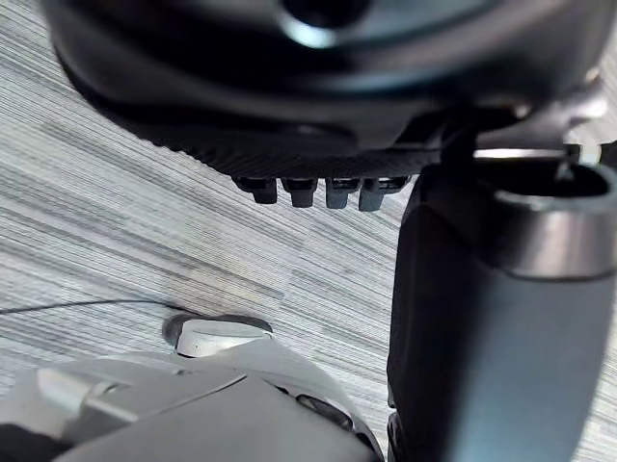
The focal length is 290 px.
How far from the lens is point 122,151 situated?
53.8 cm

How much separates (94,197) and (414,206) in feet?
2.057

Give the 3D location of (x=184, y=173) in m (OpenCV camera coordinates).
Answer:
(-0.271, -0.145, 0.574)

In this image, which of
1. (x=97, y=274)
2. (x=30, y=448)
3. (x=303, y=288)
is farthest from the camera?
(x=303, y=288)

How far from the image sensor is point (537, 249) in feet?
0.122

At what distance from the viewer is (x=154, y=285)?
540mm

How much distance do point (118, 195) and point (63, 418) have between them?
1.502ft

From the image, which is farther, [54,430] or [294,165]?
[54,430]

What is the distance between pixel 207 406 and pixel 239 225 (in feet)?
1.574

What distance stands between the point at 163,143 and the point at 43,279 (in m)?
0.600

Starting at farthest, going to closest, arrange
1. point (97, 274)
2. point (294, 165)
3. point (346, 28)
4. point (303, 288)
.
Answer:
point (303, 288) → point (97, 274) → point (294, 165) → point (346, 28)

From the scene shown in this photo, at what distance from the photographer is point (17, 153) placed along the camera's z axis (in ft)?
1.567

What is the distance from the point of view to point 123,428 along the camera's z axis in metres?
0.128

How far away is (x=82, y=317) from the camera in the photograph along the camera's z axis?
49.8cm

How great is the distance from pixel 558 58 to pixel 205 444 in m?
0.163

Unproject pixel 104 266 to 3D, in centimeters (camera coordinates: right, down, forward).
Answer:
(-38.4, 3.5, 51.4)

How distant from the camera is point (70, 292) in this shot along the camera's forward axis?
493 millimetres

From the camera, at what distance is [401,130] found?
5.1 cm

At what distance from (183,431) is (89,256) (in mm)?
517

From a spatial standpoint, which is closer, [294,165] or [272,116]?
[272,116]

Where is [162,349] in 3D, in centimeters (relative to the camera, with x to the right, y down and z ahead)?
(-29.3, 19.1, 53.5)

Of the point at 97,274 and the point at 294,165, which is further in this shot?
the point at 97,274

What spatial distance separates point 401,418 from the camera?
0.058 m
